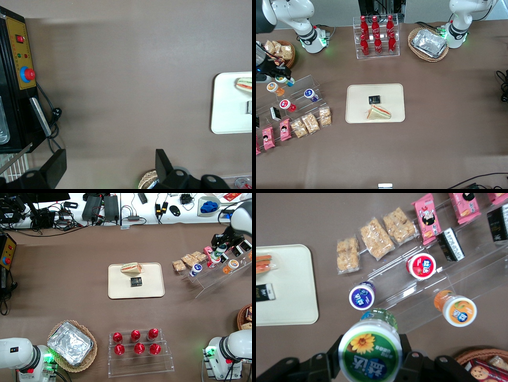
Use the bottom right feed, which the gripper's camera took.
Determine whether the blue jar at (362, 296) or the lid at (370, 350) is closer to the camera. Return JSON.

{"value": "lid"}

Would you mind estimating how wide the blue jar at (362, 296) is (cm)? Return JSON.

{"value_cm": 6}

